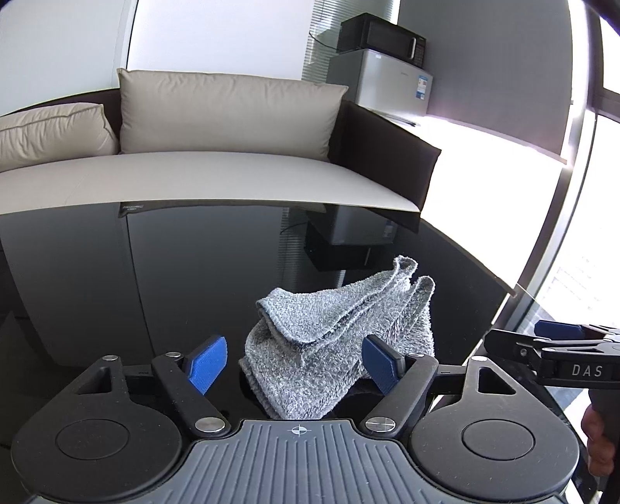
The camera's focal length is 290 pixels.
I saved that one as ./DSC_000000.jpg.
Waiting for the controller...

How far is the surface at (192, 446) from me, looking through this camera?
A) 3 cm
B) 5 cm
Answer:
B
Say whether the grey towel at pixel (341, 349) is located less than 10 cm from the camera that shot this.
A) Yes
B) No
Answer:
B
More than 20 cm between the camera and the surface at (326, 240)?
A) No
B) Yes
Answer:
B
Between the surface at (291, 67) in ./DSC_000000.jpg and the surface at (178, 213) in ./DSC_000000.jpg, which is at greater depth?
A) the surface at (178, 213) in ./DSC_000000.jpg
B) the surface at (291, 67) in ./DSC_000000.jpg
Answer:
B
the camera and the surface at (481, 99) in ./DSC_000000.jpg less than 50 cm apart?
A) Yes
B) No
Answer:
B
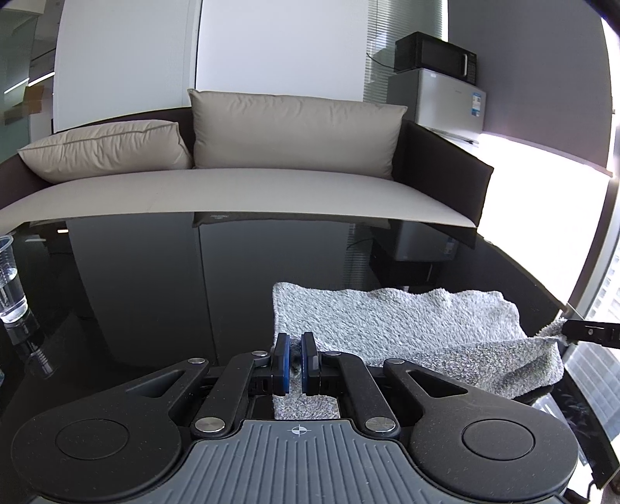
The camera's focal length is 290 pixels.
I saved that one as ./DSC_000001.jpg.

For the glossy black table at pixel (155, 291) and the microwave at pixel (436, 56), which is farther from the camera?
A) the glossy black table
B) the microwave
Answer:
B
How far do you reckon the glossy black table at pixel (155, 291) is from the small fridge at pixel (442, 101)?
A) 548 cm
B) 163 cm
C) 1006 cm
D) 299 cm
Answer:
B
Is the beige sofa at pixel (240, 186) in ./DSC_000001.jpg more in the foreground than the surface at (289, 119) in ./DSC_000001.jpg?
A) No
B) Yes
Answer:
B
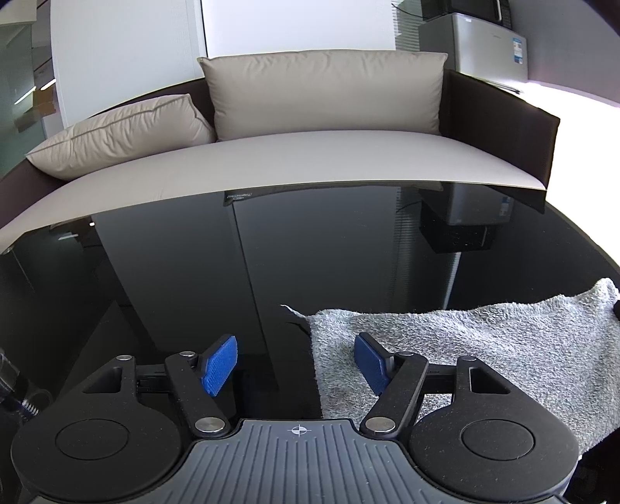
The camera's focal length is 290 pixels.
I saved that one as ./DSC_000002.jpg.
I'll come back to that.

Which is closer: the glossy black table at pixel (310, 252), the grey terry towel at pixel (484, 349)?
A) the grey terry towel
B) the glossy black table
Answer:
A
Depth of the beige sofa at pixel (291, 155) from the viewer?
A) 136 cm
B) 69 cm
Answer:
B
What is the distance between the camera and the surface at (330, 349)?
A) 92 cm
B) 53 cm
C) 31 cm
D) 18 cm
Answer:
D
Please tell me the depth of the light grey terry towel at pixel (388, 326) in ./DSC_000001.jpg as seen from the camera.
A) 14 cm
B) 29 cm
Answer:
B
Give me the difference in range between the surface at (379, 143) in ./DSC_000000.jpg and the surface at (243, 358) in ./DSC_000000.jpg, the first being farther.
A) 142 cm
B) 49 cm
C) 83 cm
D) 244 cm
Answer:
C
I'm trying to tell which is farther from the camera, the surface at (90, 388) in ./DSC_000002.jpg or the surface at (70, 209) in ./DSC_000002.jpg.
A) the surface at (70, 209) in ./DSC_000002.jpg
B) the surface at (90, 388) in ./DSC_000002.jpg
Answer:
A
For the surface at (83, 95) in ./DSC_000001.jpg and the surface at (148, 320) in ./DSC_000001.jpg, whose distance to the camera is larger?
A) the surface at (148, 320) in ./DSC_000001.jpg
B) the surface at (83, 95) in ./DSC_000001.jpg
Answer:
B
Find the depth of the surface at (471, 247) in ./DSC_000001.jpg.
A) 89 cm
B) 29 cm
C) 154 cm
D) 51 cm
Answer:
D
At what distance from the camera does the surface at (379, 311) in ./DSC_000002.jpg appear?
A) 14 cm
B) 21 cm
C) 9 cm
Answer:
B
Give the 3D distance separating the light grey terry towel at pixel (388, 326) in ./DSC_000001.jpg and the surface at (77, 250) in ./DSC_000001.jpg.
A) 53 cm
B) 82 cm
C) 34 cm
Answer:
A
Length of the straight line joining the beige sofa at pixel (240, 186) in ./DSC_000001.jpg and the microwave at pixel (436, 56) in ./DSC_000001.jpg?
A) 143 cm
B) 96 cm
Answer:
A
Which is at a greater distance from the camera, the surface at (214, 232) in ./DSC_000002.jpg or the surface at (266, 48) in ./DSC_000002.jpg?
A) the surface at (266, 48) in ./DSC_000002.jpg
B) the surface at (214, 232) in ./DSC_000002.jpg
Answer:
A
